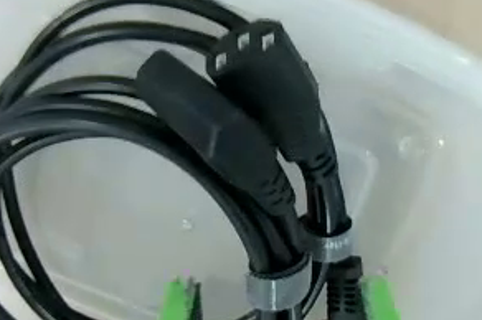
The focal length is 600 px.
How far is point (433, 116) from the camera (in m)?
0.245
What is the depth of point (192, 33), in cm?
21.7
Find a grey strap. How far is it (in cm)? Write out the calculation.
Position in the image: (279, 291)
Edge pixels: (247, 297), (310, 277)
Size in the image = √((310 − 247)² + (297 − 277)²) = 66 px
Real size ≈ 2.2 cm
Distance = focal length × real size ÷ size in the image = 600 × 2.2 ÷ 66 = 20.0 cm
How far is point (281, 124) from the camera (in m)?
0.167
